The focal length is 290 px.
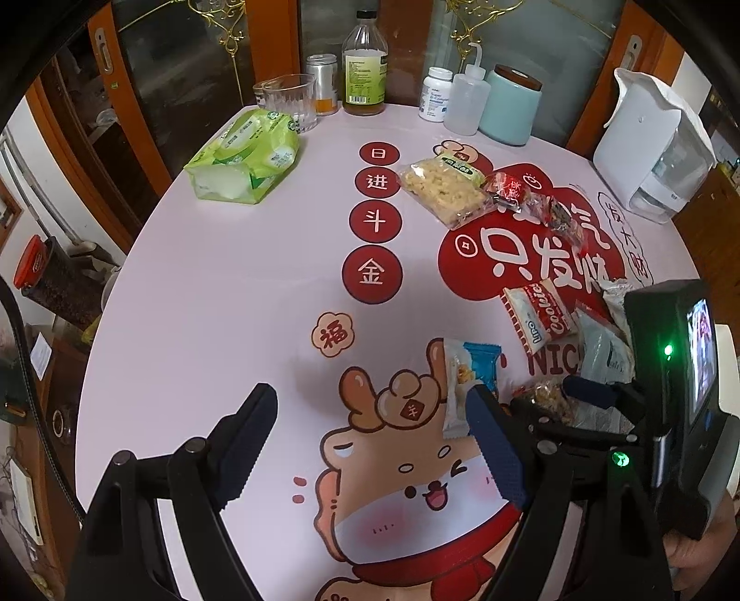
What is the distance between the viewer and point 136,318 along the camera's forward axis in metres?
0.227

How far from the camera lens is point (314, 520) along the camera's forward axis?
0.168 meters

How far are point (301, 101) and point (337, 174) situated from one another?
17.8cm

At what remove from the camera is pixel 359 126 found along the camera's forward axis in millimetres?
384

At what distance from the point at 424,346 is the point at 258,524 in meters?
0.201

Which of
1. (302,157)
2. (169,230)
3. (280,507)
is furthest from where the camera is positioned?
(302,157)

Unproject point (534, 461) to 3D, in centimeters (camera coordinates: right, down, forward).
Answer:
(4.9, 4.4, 6.5)

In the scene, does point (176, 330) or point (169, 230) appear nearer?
point (176, 330)

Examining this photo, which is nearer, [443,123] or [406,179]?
[406,179]

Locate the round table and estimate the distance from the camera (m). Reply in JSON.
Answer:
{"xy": [231, 301], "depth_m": 0.241}

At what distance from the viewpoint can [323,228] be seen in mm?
281

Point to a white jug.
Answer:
[648, 153]

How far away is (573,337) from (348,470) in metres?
0.254

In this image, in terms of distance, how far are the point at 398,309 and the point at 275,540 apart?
219mm

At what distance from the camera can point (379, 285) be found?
0.255 m

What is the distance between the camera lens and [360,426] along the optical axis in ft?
0.663

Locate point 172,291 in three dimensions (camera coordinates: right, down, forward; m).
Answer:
(-0.201, -0.022, 0.242)

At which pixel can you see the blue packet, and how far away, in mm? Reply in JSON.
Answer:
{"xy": [477, 370], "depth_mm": 207}

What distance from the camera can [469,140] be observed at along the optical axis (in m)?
0.388

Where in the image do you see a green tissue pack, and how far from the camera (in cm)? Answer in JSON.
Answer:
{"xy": [245, 162], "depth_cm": 27.8}

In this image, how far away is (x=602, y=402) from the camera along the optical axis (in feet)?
0.501
